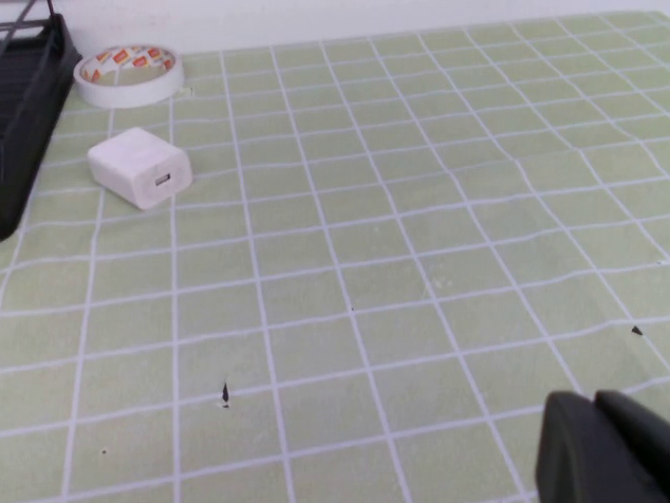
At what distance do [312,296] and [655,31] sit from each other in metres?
0.504

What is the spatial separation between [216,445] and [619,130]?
393 mm

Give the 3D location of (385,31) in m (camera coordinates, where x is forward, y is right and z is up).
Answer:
(0.672, 0.052, 0.228)

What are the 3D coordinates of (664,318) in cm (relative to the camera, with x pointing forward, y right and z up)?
(35.2, 17.9, -3.7)

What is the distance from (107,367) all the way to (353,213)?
0.602ft

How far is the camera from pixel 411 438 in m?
0.297

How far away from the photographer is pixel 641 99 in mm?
544

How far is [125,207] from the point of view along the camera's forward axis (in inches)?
17.29

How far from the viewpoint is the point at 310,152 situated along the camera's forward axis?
493mm

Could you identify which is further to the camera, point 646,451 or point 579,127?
point 579,127

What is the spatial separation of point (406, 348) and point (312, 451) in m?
0.078

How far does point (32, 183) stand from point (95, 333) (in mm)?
169

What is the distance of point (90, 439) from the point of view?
11.78 inches

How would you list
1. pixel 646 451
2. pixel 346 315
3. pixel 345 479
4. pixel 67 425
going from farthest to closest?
pixel 346 315
pixel 67 425
pixel 345 479
pixel 646 451

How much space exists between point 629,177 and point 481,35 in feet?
0.879

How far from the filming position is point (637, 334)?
343 mm

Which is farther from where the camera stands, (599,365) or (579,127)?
(579,127)

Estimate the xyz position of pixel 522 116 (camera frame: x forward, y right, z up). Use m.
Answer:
(0.527, 0.152, 0.110)

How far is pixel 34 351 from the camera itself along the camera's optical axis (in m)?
0.341

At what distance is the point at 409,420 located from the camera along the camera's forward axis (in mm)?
304

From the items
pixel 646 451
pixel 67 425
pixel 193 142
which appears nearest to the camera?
pixel 646 451

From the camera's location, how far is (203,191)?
454 mm

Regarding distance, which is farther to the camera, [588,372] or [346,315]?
[346,315]
